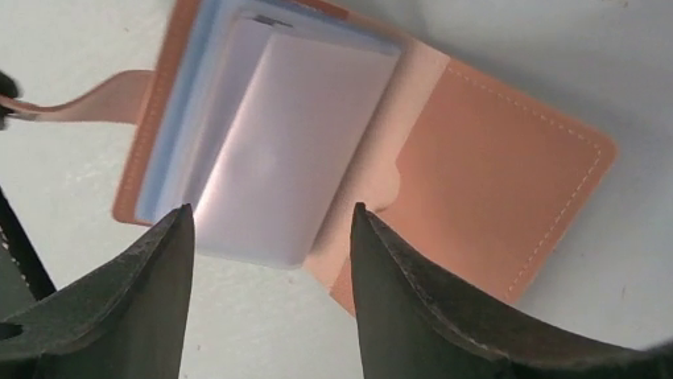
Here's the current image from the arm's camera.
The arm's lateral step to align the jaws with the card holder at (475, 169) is seventy millimetres to the right.
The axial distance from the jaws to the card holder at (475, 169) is thirty-eight millimetres.
